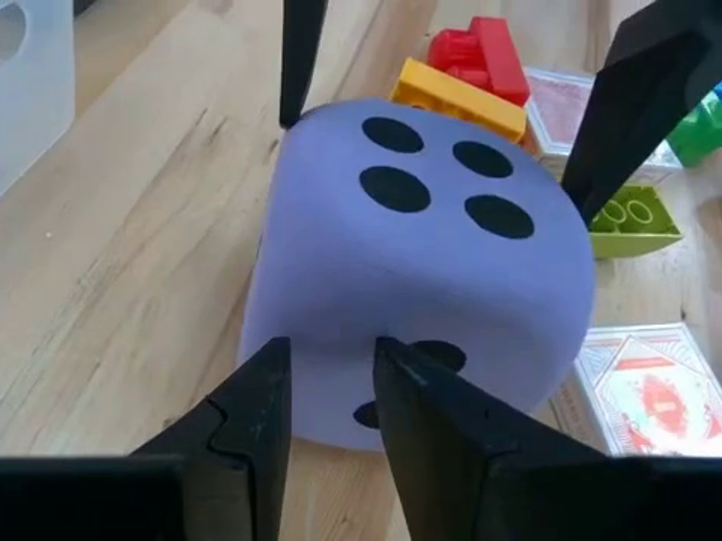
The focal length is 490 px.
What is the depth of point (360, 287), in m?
0.102
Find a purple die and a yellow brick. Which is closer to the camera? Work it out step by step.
Purple die: pixel (423, 250), depth: about 10.1 cm
Yellow brick: pixel (427, 89), depth: about 22.6 cm
Depths: 10.1 < 22.6
Answer: purple die
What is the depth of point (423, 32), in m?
0.308
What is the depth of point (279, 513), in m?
0.082
